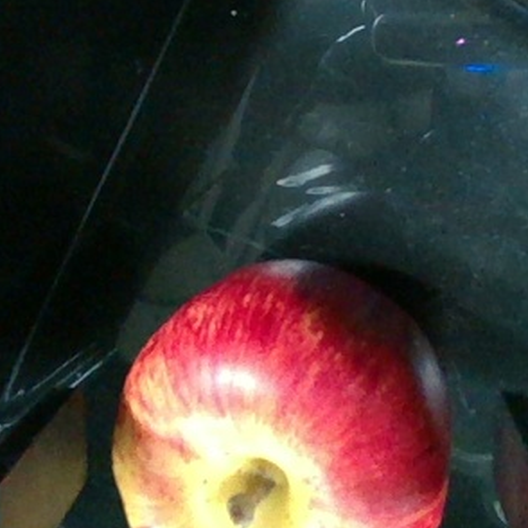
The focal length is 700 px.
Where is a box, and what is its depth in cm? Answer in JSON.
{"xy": [24, 51], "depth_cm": 14.0}
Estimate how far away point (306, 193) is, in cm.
18.7
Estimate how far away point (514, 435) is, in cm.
13.3
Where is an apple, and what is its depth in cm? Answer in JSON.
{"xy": [282, 430], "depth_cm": 12.8}
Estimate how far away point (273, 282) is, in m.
0.15
